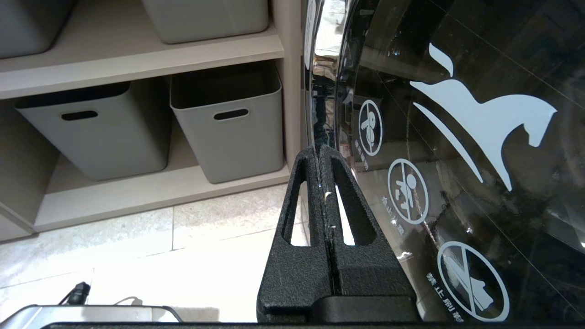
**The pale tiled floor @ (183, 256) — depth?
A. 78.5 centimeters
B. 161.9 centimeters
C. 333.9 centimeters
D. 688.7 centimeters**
A

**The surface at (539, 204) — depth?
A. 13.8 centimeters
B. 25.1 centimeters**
A

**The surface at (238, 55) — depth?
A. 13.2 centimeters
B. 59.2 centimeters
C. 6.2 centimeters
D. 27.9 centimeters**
B

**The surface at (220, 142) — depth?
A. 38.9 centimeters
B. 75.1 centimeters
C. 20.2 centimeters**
B

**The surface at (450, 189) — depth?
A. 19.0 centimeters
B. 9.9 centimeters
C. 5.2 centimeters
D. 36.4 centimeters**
A

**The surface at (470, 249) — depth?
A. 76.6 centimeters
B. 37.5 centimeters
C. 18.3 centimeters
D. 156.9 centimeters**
C

